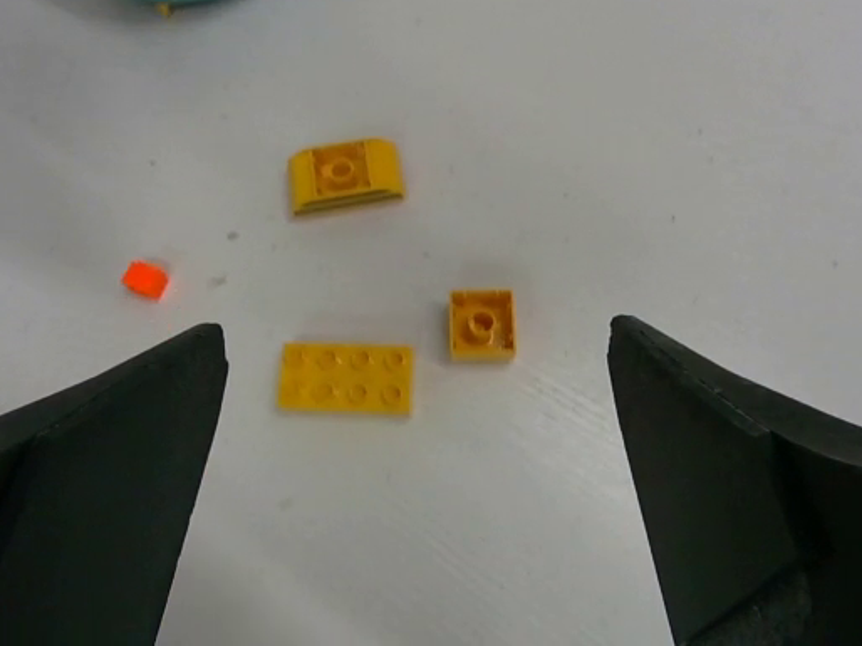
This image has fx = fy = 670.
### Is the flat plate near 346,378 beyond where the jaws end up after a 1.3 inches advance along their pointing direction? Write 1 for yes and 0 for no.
1

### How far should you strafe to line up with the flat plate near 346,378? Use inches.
left 1.5 inches

